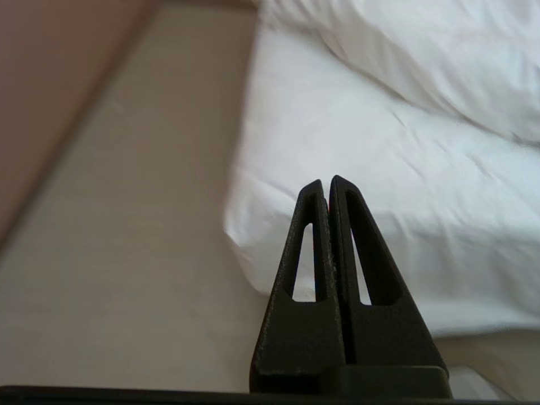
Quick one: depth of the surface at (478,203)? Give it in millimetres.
Somewhere near 548 millimetres.
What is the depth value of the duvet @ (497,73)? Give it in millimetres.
It's about 594 millimetres away.
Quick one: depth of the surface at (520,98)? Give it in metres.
Somewhere near 0.594 metres.
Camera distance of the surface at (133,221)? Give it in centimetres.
About 113.4 centimetres from the camera.
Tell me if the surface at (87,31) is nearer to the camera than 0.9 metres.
no
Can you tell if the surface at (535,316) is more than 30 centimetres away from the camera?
yes
